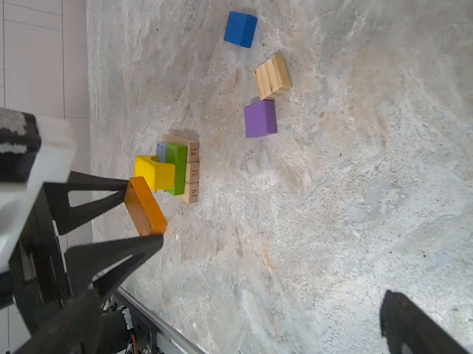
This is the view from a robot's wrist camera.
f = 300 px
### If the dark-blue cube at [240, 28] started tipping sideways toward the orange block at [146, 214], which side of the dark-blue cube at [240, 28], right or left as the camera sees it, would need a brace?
left

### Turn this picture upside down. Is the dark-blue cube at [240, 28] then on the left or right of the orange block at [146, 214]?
left

